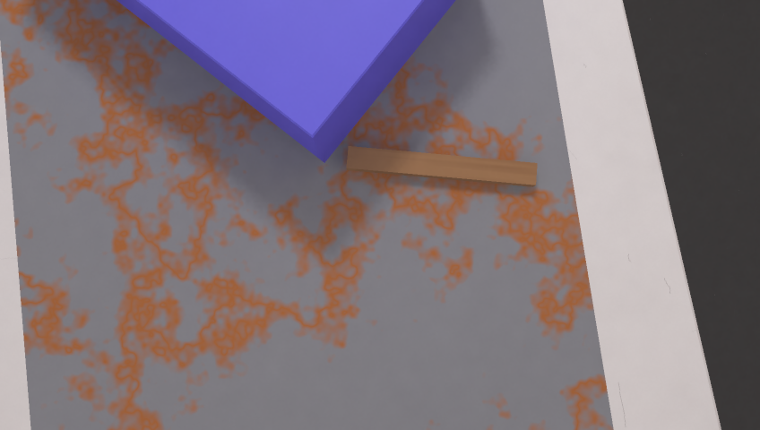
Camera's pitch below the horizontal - 84 degrees
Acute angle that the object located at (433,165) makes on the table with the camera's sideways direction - 5 degrees
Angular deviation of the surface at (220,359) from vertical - 90 degrees
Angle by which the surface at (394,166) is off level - 0 degrees
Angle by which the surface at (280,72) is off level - 0 degrees
